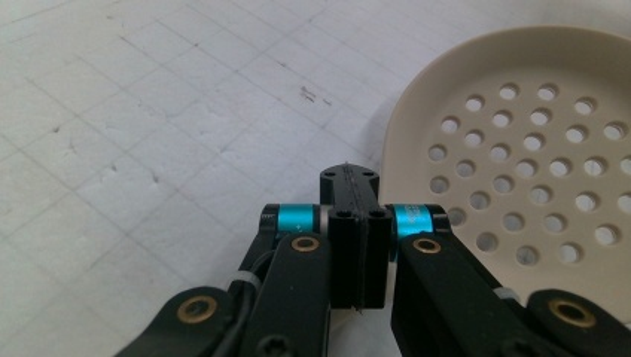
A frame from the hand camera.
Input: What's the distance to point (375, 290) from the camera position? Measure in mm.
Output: In this image, the depth of point (375, 290) is roughly 74 mm.
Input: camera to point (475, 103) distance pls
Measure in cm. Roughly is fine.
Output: Along the camera's viewing axis, point (475, 103) is 12 cm out.
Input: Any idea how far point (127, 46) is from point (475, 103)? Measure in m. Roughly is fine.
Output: Taking depth into account, point (127, 46) and point (475, 103) are 0.14 m apart.
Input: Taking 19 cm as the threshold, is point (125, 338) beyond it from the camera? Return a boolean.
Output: False
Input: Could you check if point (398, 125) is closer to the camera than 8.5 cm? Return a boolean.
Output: False
